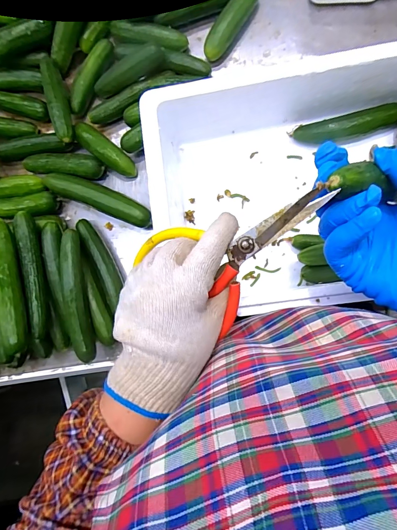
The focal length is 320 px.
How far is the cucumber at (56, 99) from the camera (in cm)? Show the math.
Endpoints: (47, 56), (68, 143)
True size ≈ 13.3 cm
Apparent size = √((68 − 47)² + (143 − 56)²) = 89 px
Depth = focal length × true size ÷ apparent size = 320 × 13.3 ÷ 89 = 47.8 cm
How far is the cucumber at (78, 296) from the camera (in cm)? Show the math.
Endpoints: (64, 232), (85, 363)
True size ≈ 18.9 cm
Apparent size = √((85 − 64)² + (363 − 232)²) = 133 px
Depth = focal length × true size ÷ apparent size = 320 × 18.9 ÷ 133 = 45.5 cm
